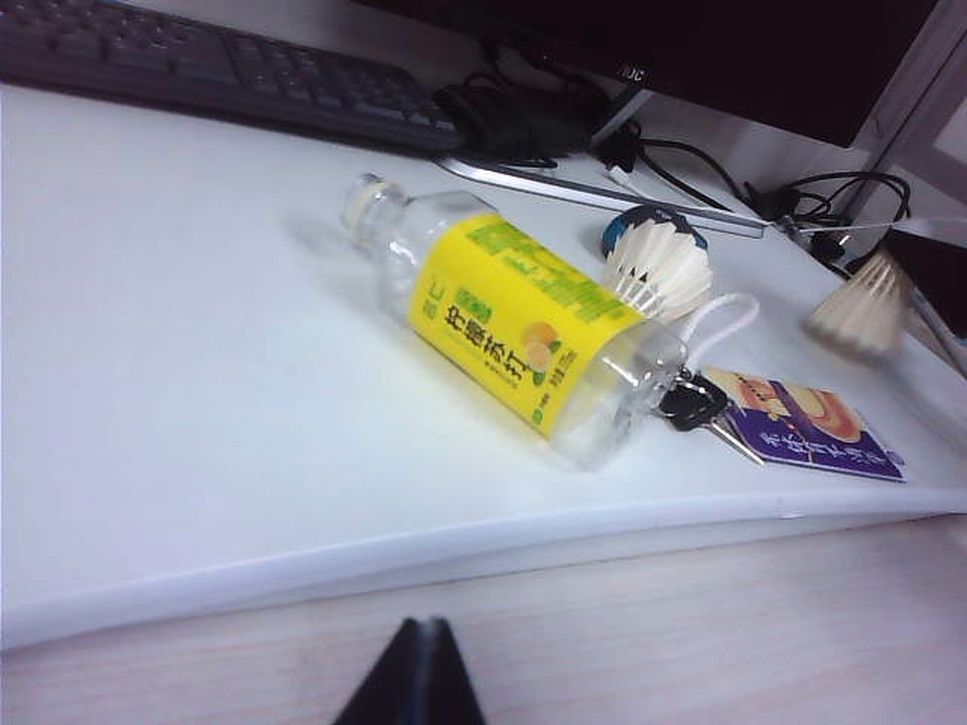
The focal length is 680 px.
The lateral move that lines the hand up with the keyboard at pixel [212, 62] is 16.6 cm to the left.
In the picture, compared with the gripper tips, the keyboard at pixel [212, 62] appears higher.
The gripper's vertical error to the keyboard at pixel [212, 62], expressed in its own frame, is 3.7 cm up.
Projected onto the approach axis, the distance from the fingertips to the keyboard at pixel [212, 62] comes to 38.5 cm.
